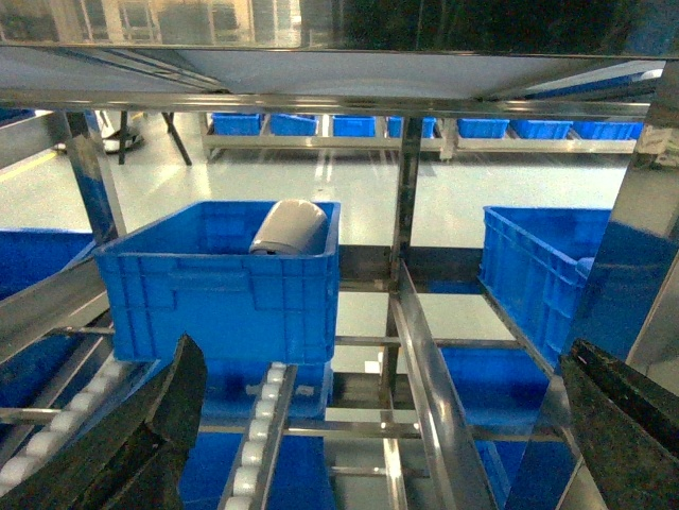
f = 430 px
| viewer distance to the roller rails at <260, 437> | 48.2 centimeters |
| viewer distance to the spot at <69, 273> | 83.7 centimeters |
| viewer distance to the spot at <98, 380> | 58.1 centimeters |
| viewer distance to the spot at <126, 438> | 7.1 centimeters |
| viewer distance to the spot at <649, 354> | 17.0 centimeters |
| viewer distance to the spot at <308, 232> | 82.1 centimeters |
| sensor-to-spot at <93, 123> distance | 86.0 centimeters |
